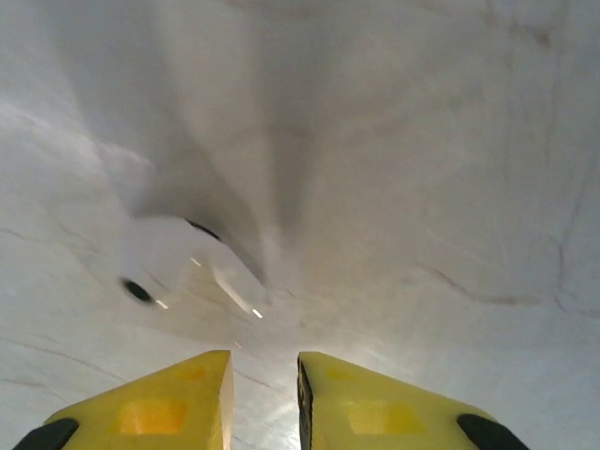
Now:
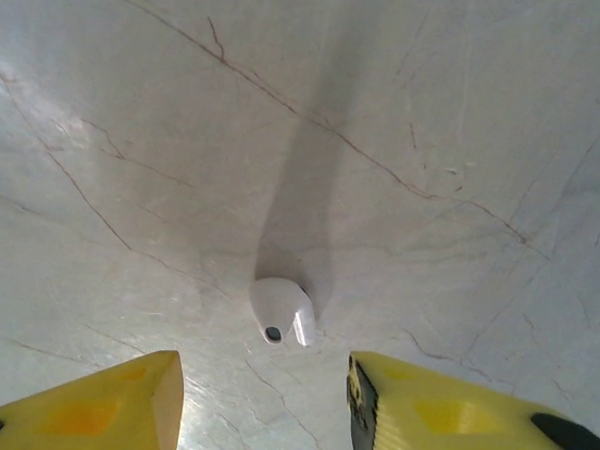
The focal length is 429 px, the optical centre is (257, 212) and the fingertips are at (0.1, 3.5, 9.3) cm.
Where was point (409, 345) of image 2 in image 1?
[440, 287]
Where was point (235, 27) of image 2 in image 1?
out of view
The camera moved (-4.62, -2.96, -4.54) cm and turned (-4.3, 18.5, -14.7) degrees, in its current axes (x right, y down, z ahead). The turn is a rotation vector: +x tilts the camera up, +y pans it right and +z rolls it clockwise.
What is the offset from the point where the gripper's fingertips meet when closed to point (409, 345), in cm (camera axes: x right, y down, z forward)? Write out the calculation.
Same point in image 1: (440, 287)
Lens distortion: small
Without the rotation = (440, 287) rotated by (4.3, -18.5, 14.7) degrees = (273, 274)
Parallax in x = 273 − 409 = -136 px
Pixels from centre = 273 − 257 = 16 px
Depth = (focal length × move right − pixels from centre × move ahead) / parallax = (429 × (-4.62) − 16 × (-4.54)) / (-136) = (-1981.98 − (-72.64)) / (-136) = -1909.34 / (-136) = 14.0 cm
Right of the camera = (x − centre x) × depth / focal length = (409 − 257) × 14.0 / 429 = 5.0 cm
Down from the camera = (y − centre y) × depth / focal length = (345 − 212) × 14.0 / 429 = 4.3 cm
Offset = (right, down, depth) − fingertips = (5.0, 4.3, 14.0) − (0.1, 3.5, 9.3) = (4.9, 0.8, 4.7) cm
Between the fingers? no
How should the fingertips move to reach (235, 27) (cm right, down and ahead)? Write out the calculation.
Same point in image 1: out of view, so can't triangulate
Depth ≈ 7.6 cm
Right of the camera = (x − centre x) × depth / focal length = (235 − 257) × 7.6 / 429 = -0.4 cm
Down from the camera = (y − centre y) × depth / focal length = (27 − 212) × 7.6 / 429 = -3.3 cm
Offset = (right, down, depth) − fingertips = (-0.4, -3.3, 7.6) − (0.1, 3.5, 9.3) = (-0.5, -6.8, -1.7) cm
Between the fingers? no
